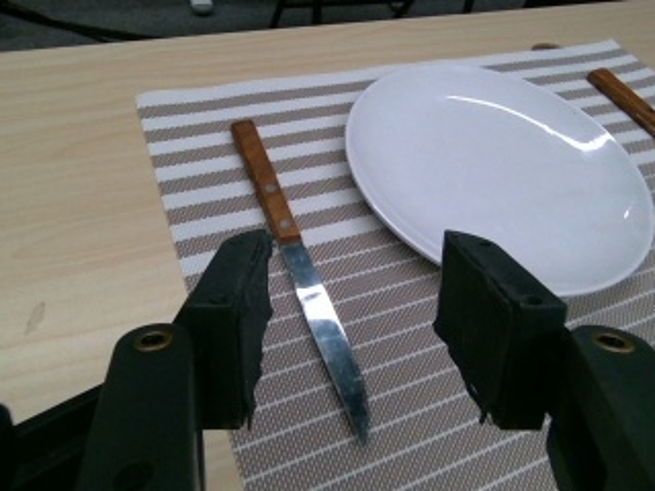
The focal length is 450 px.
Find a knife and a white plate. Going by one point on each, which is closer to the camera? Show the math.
Knife: pixel (330, 336), depth ≈ 21.4 cm
White plate: pixel (484, 160), depth ≈ 30.1 cm
Depths: 21.4 < 30.1
Closer: knife
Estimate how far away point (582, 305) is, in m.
0.248
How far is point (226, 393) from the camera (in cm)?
7.9
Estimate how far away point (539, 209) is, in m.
0.281
